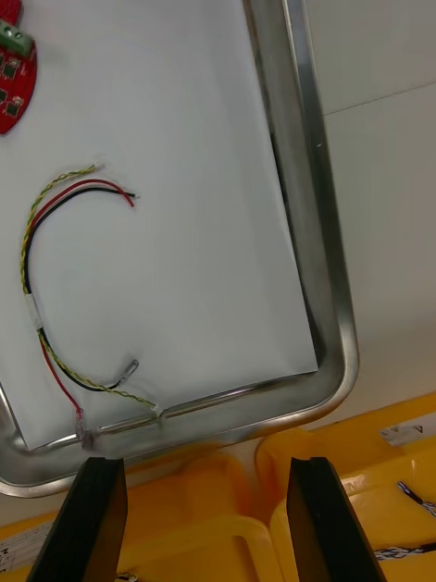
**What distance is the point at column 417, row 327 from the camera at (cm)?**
27.3 centimeters

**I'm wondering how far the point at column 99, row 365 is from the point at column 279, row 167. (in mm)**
174 millimeters

